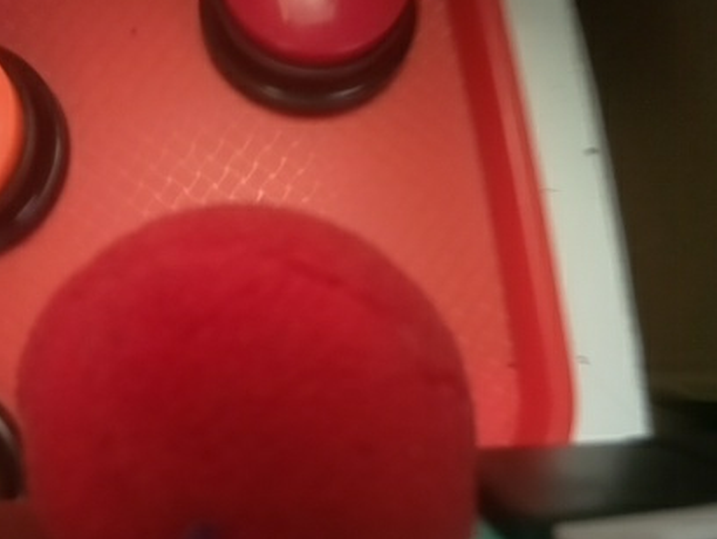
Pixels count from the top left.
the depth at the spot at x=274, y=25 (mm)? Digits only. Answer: 207
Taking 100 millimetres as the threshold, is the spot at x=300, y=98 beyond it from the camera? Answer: yes
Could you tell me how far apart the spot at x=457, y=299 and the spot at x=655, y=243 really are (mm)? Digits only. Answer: 103
